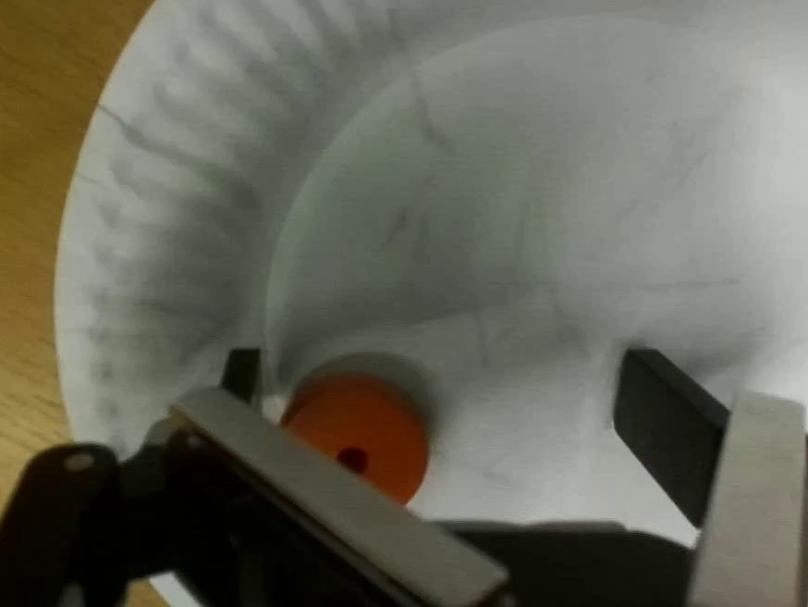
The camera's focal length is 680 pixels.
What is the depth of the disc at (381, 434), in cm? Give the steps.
Physical size ≈ 3.4 cm
Edges: (307, 385), (427, 465)
Size in the image = √((427 - 307)² + (465 - 385)²) = 144 px
Depth = focal length · physical size / size in the image = 680 · 3.4 / 144 = 16.1 cm
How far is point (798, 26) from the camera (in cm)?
14.2
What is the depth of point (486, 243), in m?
0.16
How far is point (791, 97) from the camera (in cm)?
14.6
